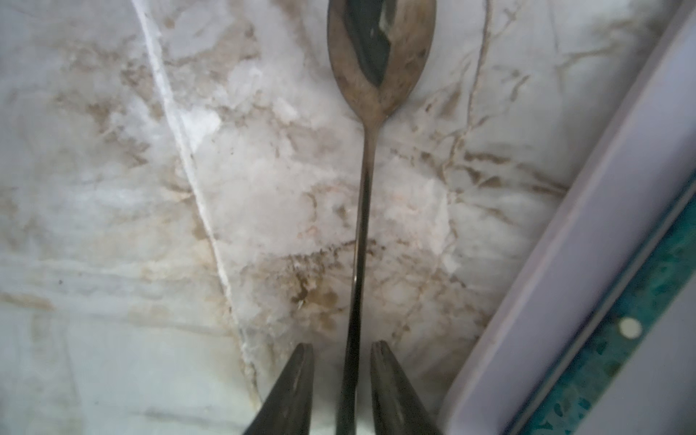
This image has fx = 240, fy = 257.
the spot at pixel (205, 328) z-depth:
4.0 in
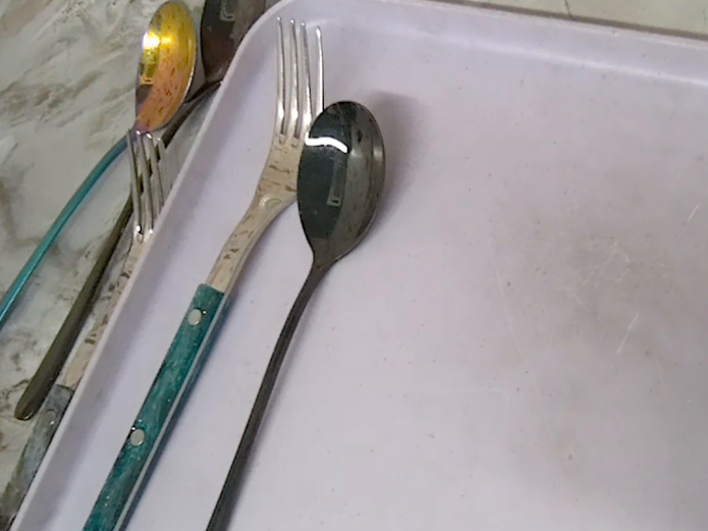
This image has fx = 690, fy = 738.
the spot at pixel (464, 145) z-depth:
10.2 in
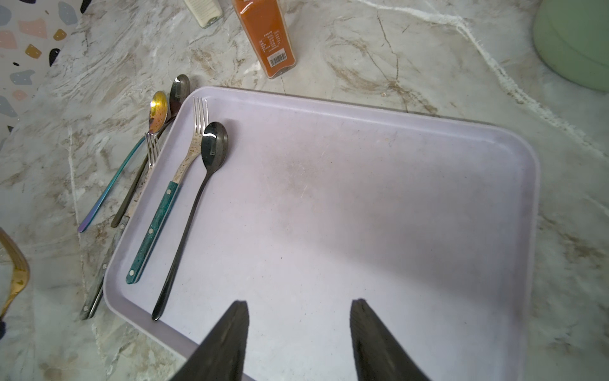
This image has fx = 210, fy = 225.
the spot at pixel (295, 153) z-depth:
9.4 in
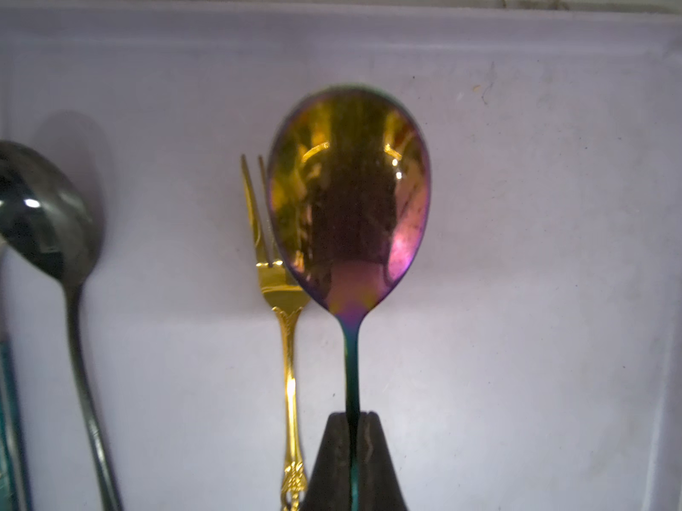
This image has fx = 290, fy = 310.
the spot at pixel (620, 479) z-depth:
5.9 in
